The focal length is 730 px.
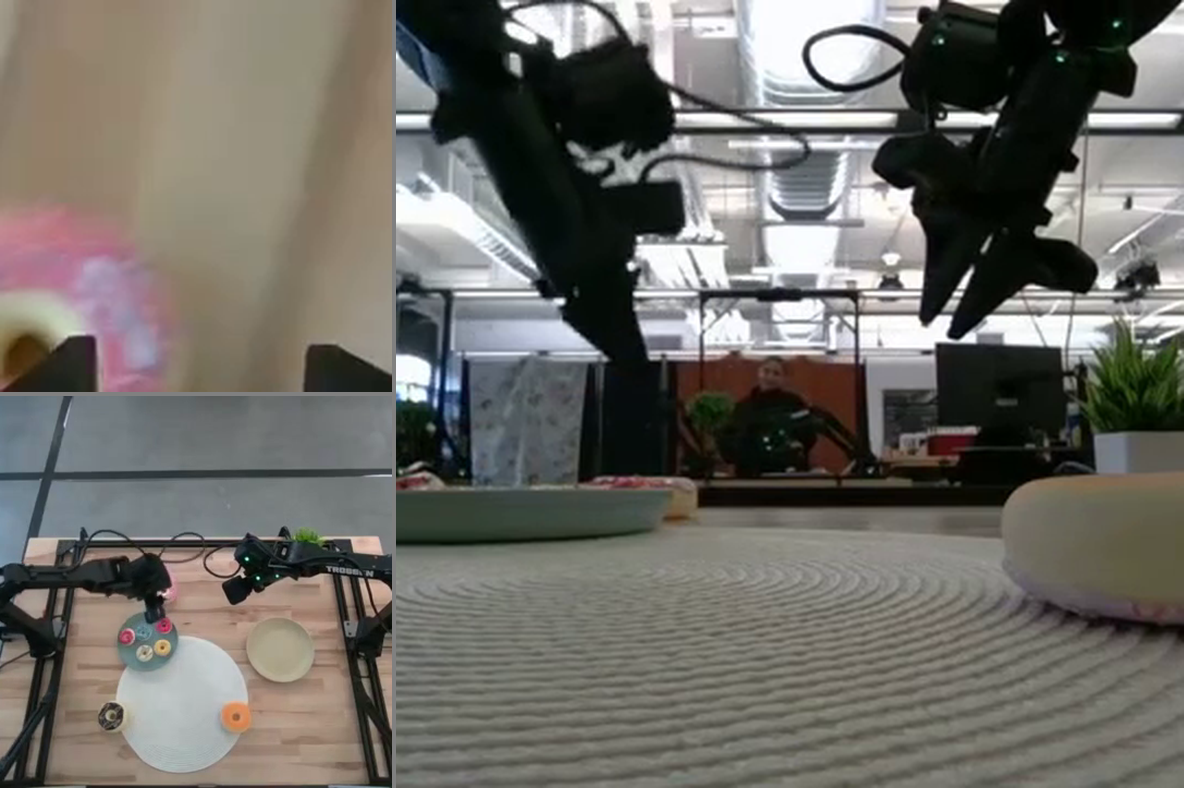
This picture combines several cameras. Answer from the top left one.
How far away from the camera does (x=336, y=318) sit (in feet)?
0.693

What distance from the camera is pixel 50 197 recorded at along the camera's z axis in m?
0.225

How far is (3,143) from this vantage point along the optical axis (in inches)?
9.07

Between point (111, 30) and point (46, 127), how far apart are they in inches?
1.49

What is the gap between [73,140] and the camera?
22.9cm

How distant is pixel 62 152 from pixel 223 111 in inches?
2.05

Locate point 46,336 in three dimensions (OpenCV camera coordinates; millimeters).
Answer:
(-41, 38, 194)

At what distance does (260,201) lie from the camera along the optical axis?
22.1cm

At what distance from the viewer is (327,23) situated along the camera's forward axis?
0.763 feet

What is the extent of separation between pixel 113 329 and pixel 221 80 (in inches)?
3.46

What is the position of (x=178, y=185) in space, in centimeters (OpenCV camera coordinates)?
(-0.6, -0.3, 22.4)

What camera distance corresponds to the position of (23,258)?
0.193 m

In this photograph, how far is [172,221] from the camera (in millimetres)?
221

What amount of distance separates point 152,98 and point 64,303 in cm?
7.5

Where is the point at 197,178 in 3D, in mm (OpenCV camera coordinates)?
(0, -5, 224)

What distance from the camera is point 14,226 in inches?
7.79
